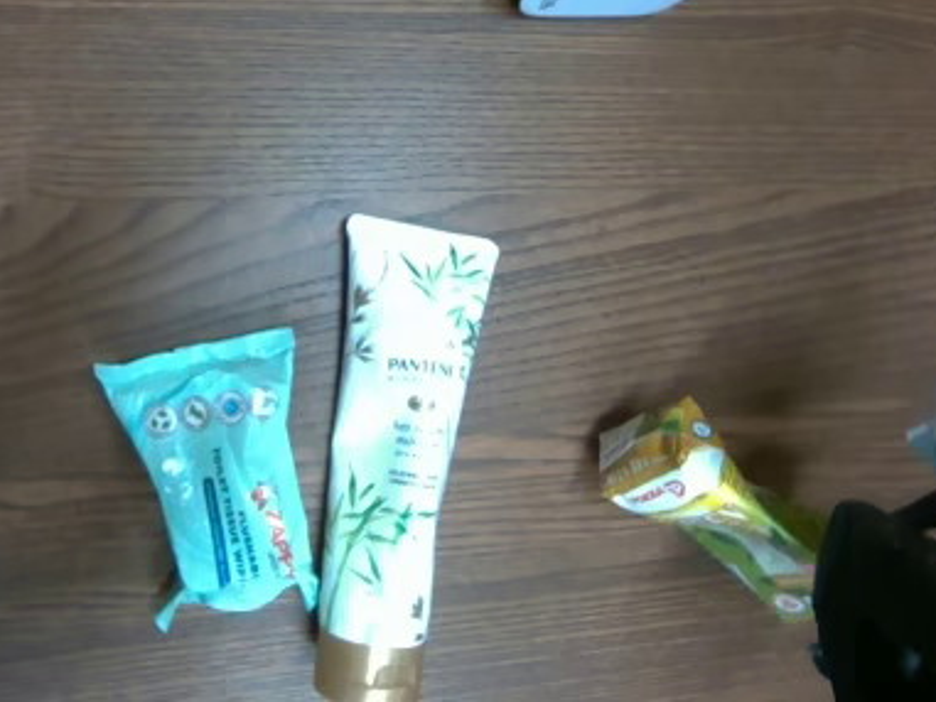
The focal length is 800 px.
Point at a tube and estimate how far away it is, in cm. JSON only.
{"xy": [418, 268], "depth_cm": 37.4}
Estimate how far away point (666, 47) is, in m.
0.428
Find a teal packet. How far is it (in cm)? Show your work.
Location: (200, 396)
Endpoints: (193, 348), (246, 610)
Size in the image = sqrt((246 - 193)^2 + (610 - 348)^2) = 267 px
True size: about 11.5 cm
Depth = focal length * true size / size in the image = 800 * 11.5 / 267 = 34.5 cm
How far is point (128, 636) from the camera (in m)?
0.360
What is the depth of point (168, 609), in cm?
35.0
